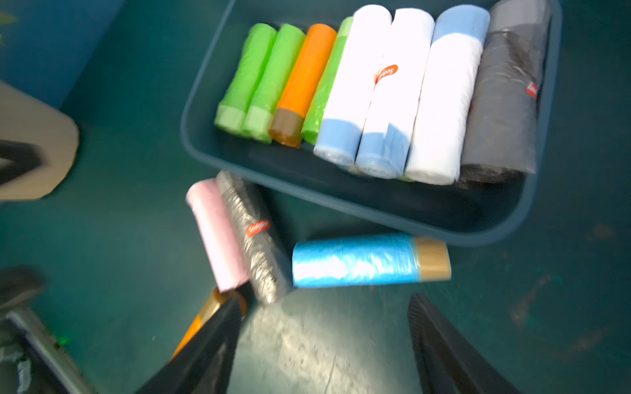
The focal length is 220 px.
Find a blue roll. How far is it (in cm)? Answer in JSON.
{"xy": [355, 260], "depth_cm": 21.5}
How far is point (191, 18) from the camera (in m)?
0.406
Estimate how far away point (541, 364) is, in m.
0.198
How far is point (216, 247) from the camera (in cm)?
25.8
